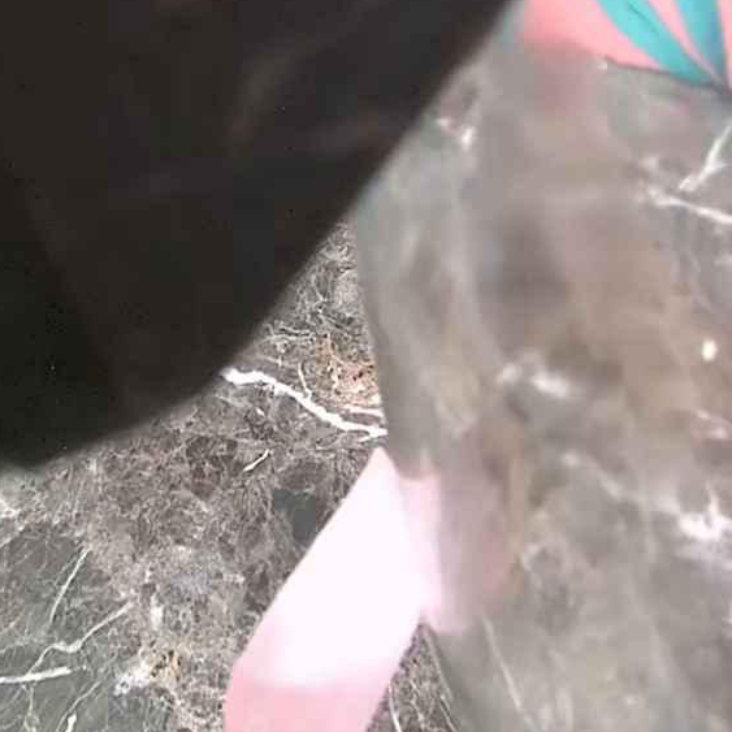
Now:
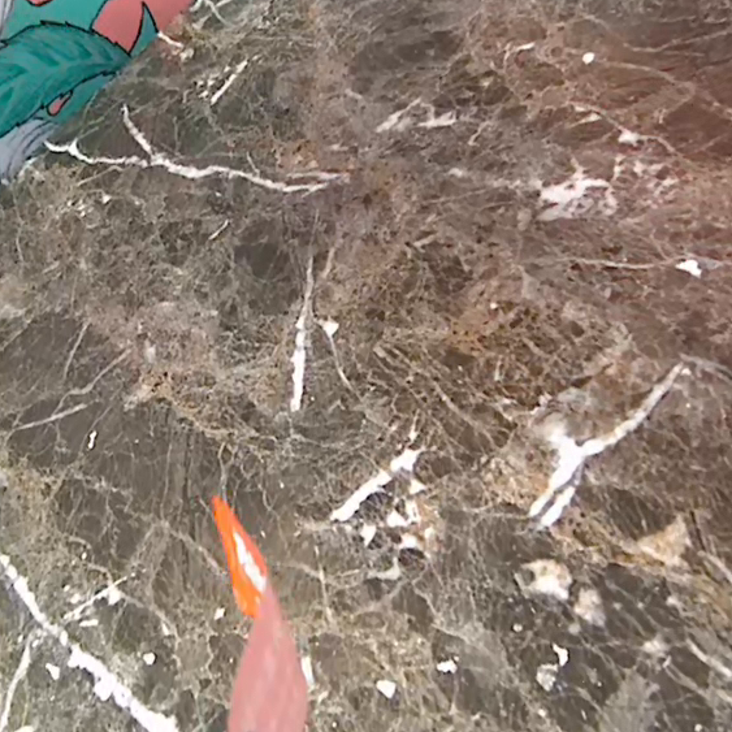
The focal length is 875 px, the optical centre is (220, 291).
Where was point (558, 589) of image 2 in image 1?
out of view
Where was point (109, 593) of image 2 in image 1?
out of view
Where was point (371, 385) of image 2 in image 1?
out of view
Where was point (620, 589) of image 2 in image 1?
out of view
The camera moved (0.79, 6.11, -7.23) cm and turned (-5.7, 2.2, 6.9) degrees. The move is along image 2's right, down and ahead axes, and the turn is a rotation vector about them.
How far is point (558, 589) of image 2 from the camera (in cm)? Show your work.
Same point in image 1: out of view, so can't triangulate
Estimated depth ≈ 26.8 cm
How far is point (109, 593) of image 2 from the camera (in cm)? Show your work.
Same point in image 1: out of view, so can't triangulate
Estimated depth ≈ 35.3 cm
